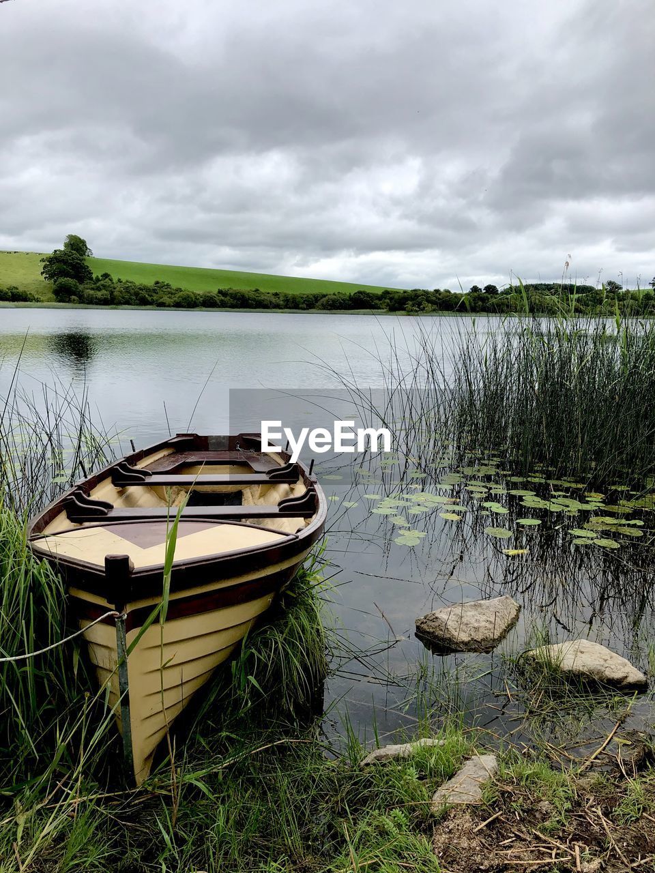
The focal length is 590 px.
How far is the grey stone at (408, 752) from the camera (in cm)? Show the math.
Edge pixels: (364, 757), (444, 741)
Actual span ≈ 30.1 cm
Span in the image = √((444 − 364)² + (757 − 741)²) = 82 px
Depth = focal length × actual span / span in the image = 590 × 30.1 / 82 = 216.6 cm
